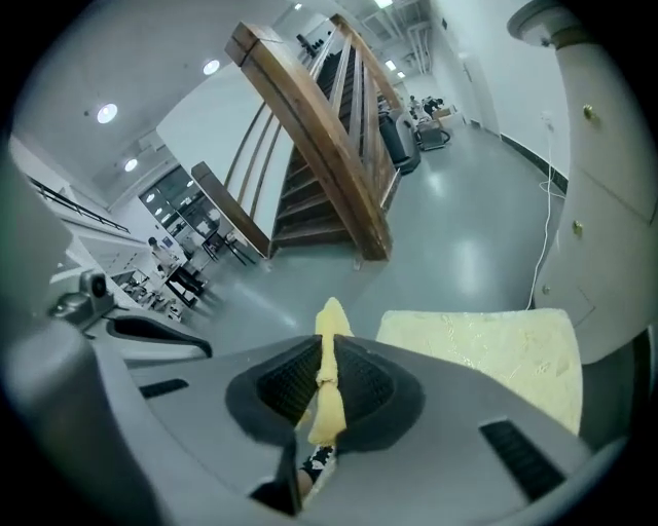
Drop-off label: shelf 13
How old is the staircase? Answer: The photo can't show how old the staircase is.
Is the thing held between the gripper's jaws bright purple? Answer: No, the thing held between the jaws is pale yellow.
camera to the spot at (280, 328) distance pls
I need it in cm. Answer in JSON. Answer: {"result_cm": 90.7}
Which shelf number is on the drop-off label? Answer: The drop-off label says shelf 13.
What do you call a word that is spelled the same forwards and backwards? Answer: A word spelled the same forwards and backwards is called a palindrome.
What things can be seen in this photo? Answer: There is a staircase with wooden railings, a gripper holding something yellow, a pale yellow surface, a white cable, ceiling lights and a person in the background.
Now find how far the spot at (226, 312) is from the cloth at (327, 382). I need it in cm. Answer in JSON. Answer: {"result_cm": 185.5}
